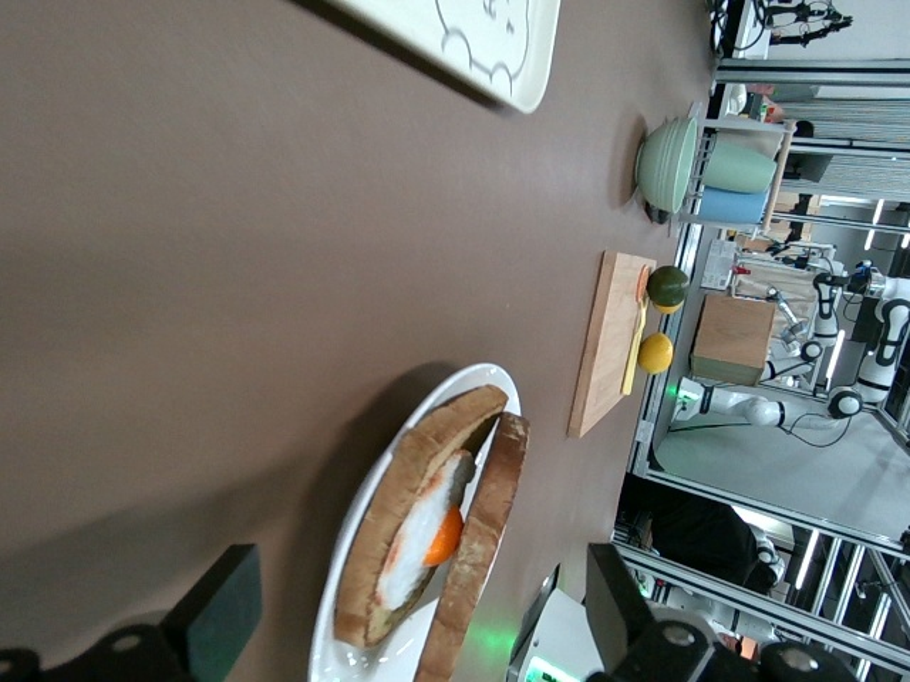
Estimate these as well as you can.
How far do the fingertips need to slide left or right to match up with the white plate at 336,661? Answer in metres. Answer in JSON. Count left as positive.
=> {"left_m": 0.051}
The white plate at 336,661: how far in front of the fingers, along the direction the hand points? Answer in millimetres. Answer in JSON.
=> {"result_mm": 97}
